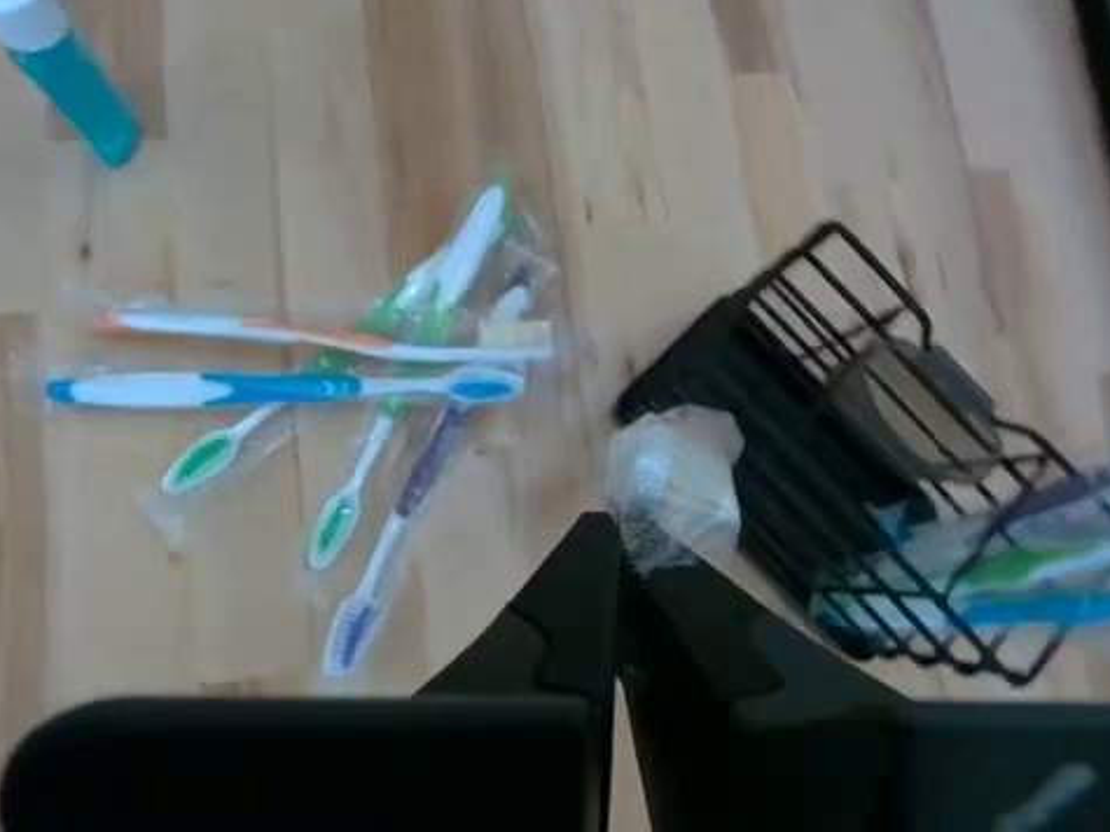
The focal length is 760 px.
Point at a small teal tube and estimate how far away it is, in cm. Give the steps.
Location: (61, 68)
Endpoints: (61, 112), (105, 73)
Span in the image = sqrt((105 - 61)^2 + (112 - 73)^2) = 59 px
Real span ≈ 2.1 cm
Distance = focal length * real span / span in the image = 760 * 2.1 / 59 = 27.1 cm
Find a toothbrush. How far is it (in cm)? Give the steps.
Location: (473, 384)
Endpoints: (47, 392), (524, 385)
Span in the image = sqrt((524 - 47)^2 + (392 - 385)^2) = 477 px
Real span ≈ 18.4 cm
Distance = focal length * real span / span in the image = 760 * 18.4 / 477 = 29.3 cm
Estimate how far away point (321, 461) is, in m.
0.309
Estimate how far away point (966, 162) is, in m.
0.403
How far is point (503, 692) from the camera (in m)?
0.060
